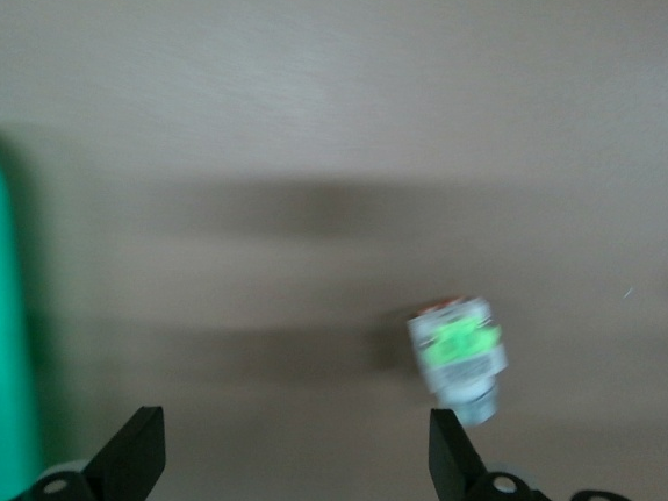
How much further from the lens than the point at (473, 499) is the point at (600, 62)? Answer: 12.6 centimeters
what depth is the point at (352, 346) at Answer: 25.9 centimeters
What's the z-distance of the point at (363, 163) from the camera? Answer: 23.0 centimeters
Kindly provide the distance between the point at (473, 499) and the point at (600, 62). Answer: 22.1 centimeters
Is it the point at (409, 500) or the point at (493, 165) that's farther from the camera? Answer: the point at (409, 500)
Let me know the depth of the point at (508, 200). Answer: 24.1 centimeters
